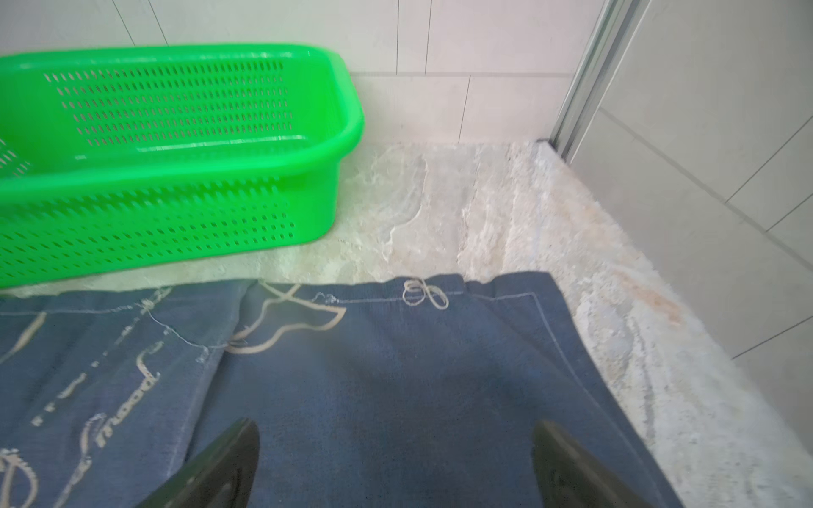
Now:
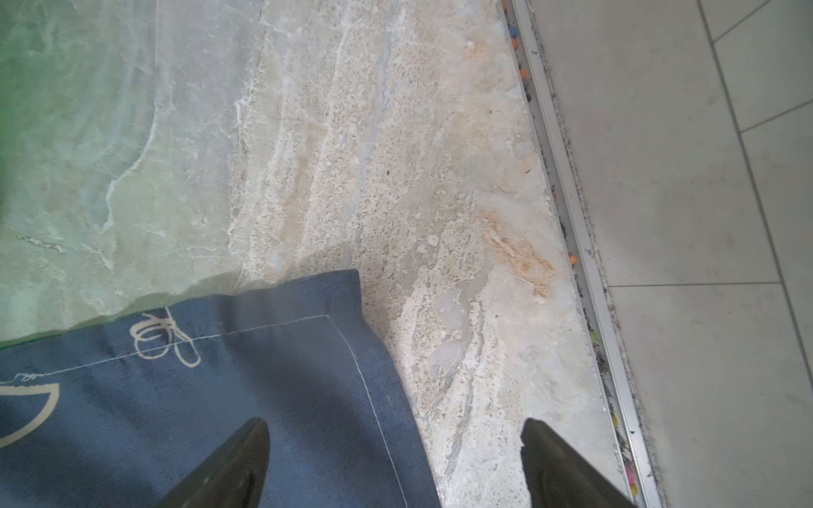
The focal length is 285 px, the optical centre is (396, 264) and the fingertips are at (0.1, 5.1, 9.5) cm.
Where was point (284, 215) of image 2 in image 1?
[491, 254]
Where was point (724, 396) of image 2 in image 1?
out of view
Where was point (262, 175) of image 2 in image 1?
[477, 236]
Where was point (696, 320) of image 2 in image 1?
out of view
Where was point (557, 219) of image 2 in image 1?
[667, 282]
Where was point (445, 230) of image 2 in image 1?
[593, 276]
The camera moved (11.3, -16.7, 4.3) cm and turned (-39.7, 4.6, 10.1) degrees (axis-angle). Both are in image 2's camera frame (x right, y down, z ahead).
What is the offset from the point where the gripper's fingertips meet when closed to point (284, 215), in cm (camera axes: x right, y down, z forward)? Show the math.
In image 1: (491, 254)
Lens distortion: small
With the camera's turn undone = (491, 254) rotated by (39.7, -4.6, -10.1) degrees = (468, -9)
Shift in y = -9 - 215 = -224 px
Pixels from centre = -9 - 264 = -273 px
Depth = (focal length × move down - pixels from centre × move ahead) / shift = (285 × (-16.7) - (-273) × 4.3) / (-224) = (-4759.5 - (-1173.9)) / (-224) = -3585.6 / (-224) = 16.0 cm
Right of the camera ≈ -6.3 cm
Down from the camera ≈ -2.6 cm
Offset = (right, down, depth) - fingertips = (-6.3, -2.6, 16.0) - (0.1, 5.1, 9.5) = (-6.4, -7.7, 6.5) cm
Would the fingertips close on that exact spot? no
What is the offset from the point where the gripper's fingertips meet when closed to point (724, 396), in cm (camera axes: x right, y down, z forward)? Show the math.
In image 1: out of view, so can't triangulate
Estimated depth ≈ 14.4 cm
Right of the camera ≈ 16.7 cm
Down from the camera ≈ 6.2 cm
Offset = (right, down, depth) - fingertips = (16.7, 6.2, 14.4) - (0.1, 5.1, 9.5) = (16.6, 1.1, 4.9) cm
Would the fingertips close on that exact spot? no
